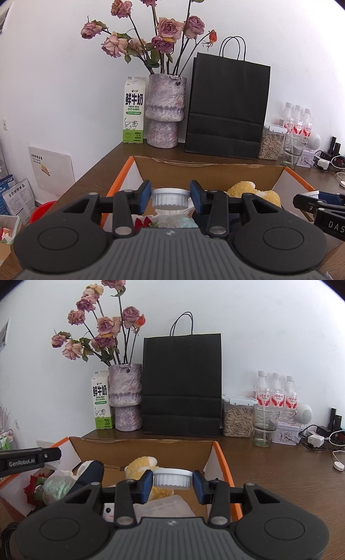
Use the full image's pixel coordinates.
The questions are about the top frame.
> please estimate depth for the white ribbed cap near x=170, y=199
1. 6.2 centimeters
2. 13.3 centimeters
2
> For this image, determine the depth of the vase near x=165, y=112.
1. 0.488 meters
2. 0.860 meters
1
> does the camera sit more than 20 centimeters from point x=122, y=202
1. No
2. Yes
1
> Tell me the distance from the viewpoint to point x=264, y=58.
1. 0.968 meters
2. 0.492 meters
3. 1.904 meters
2
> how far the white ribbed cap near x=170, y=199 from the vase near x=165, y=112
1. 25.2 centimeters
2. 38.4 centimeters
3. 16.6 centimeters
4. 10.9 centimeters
2
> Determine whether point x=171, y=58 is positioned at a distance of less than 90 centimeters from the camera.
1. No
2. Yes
2
